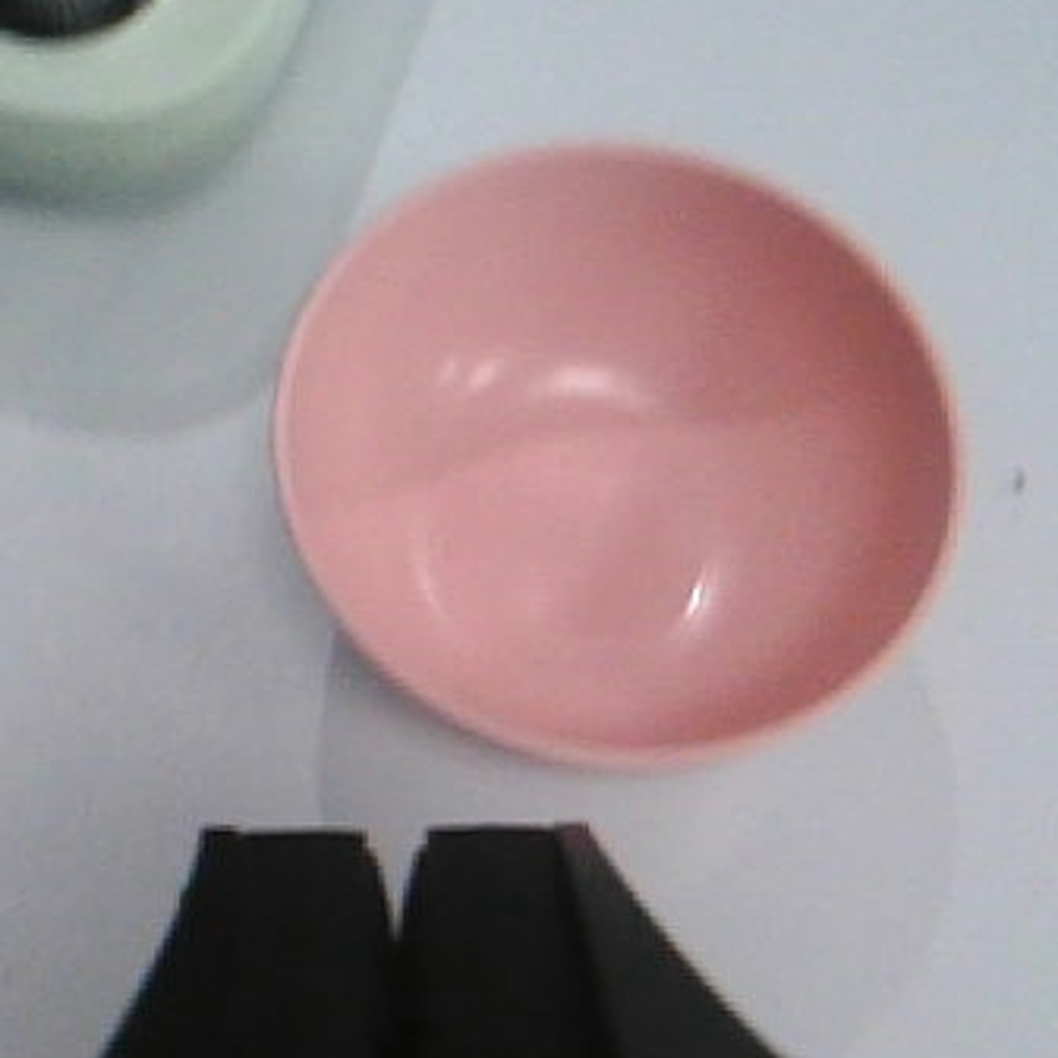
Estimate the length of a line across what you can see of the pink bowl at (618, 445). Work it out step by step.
True span ~ 13.8 cm
Edge pixels: (326, 596), (906, 306)
Span in pixels = sqrt((906 - 326)**2 + (596 - 306)**2) = 648 px
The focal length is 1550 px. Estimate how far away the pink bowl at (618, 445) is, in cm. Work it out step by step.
Distance = focal length * true span / span in pixels = 1550 * 13.8 / 648 = 33.0 cm
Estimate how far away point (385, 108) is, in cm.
41.3
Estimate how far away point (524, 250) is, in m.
0.34
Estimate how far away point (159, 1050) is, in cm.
8.5
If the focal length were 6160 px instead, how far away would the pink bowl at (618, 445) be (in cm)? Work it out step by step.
Distance = focal length * true span / span in pixels = 6160 * 13.8 / 648 = 131.2 cm
